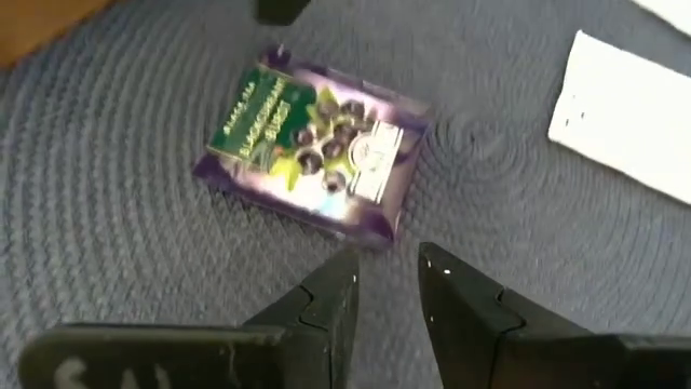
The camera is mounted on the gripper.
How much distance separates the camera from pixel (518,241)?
Estimated at 0.144 metres.

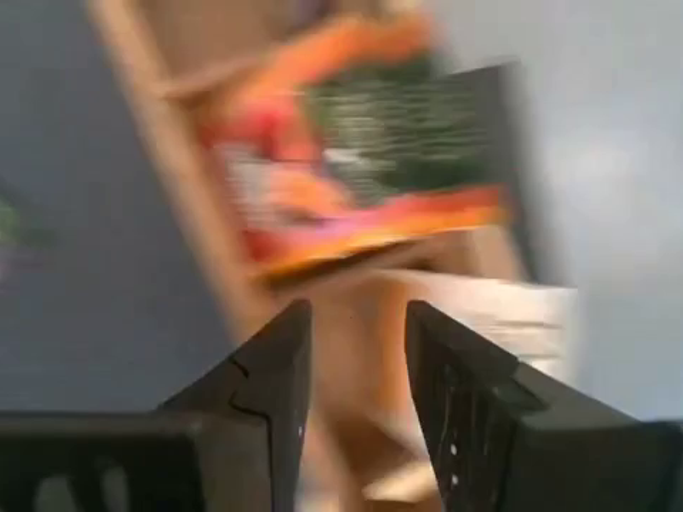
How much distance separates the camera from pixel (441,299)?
Estimated at 0.147 metres.

